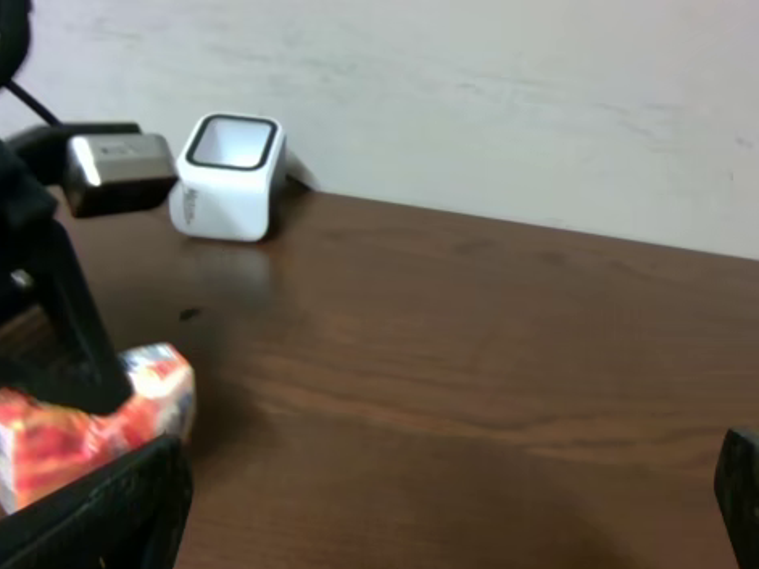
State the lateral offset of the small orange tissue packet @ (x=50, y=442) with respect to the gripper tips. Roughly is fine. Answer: 14 cm to the left
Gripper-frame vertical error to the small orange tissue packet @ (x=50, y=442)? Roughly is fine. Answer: 6 cm down
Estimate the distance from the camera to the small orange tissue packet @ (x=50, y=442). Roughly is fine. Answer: approx. 19 cm
